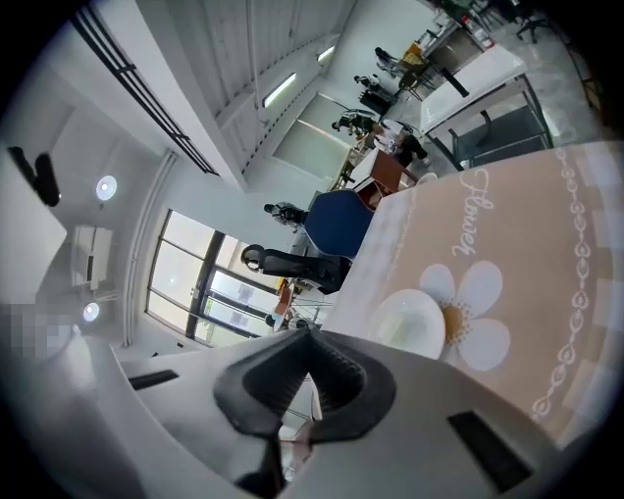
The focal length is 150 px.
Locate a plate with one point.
(408, 325)
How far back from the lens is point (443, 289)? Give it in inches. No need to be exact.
~7 in
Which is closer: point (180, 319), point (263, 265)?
point (263, 265)
